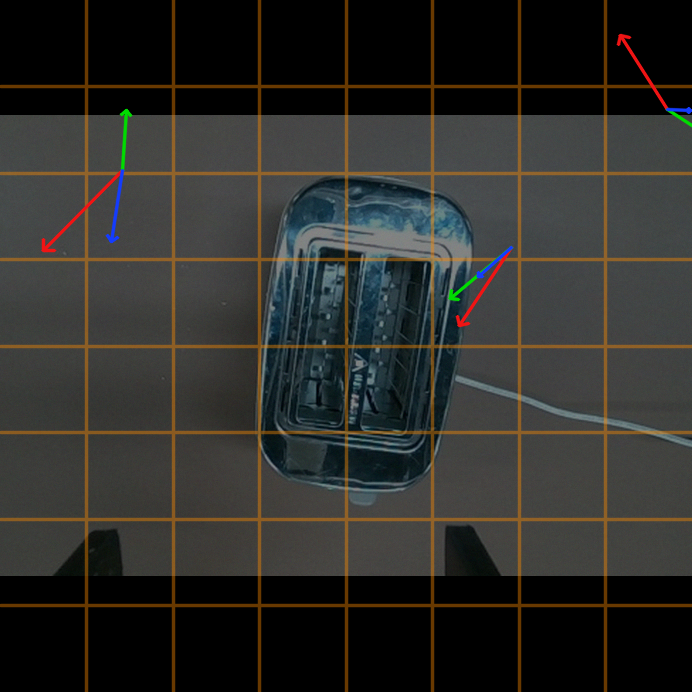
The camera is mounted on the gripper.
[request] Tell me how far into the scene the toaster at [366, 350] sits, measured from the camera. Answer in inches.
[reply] 17.0in
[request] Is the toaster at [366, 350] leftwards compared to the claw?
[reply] nope
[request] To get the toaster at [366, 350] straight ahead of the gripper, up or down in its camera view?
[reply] up
